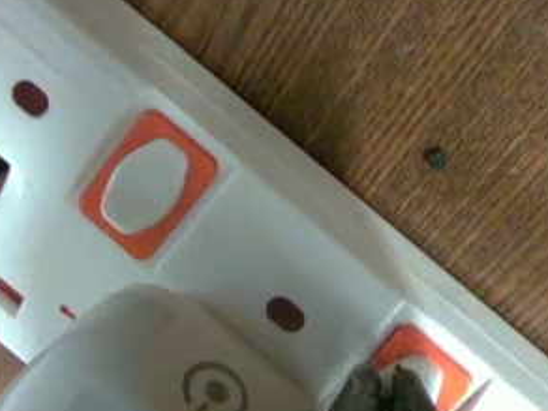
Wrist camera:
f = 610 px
(1) please estimate depth for the strip at (x=2, y=121)
A: 5.7 centimeters
B: 11.5 centimeters
Solution: B
(2) Guess how far the white adapter at (x=152, y=404) is from the lens.
A: 8.4 centimeters
B: 48.6 centimeters
C: 27.1 centimeters
D: 15.1 centimeters
Solution: A
(3) distance camera the surface at (x=535, y=179)
A: 6.2 centimeters
B: 10.4 centimeters
C: 3.8 centimeters
Solution: B
(4) Which is at a greater distance from the camera, the surface at (x=500, y=288) or the surface at (x=154, y=327)?
A: the surface at (x=500, y=288)
B: the surface at (x=154, y=327)
Solution: A
(5) How far from the camera would you say the surface at (x=126, y=21) is?
A: 11.5 centimeters
B: 40.6 centimeters
C: 6.1 centimeters
D: 21.6 centimeters
Solution: A
